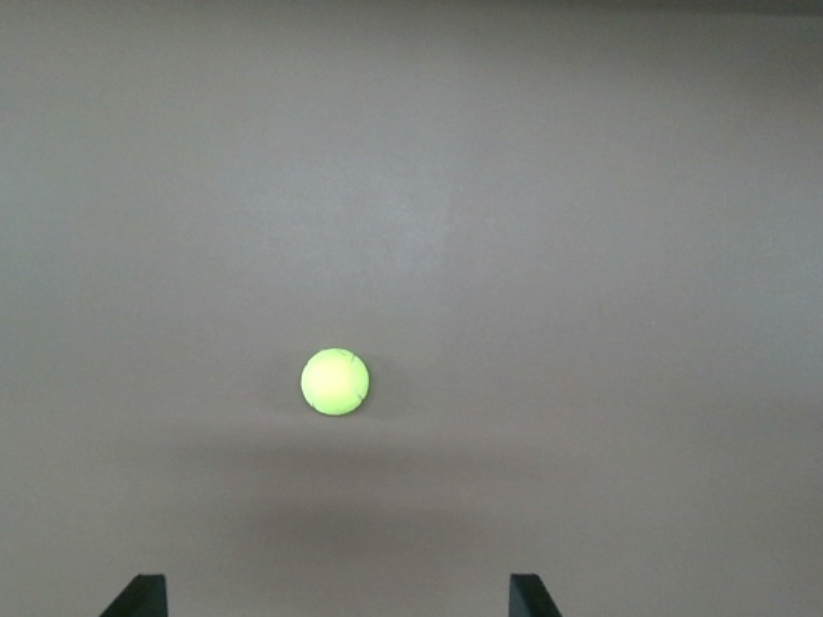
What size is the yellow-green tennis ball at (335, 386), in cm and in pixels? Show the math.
Actual size ≈ 6.4 cm
Endpoints: (335, 348), (335, 414)
Size in the image = 414 − 348 = 66 px
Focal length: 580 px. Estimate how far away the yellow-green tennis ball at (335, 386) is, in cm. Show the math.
Depth = focal length × actual size / size in the image = 580 × 6.4 / 66 = 56.2 cm
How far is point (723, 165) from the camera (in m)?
0.585
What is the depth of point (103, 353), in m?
0.601
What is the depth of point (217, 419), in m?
0.608
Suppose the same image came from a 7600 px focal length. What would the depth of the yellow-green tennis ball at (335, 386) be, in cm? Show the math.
Depth = focal length × actual size / size in the image = 7600 × 6.4 / 66 = 737.0 cm
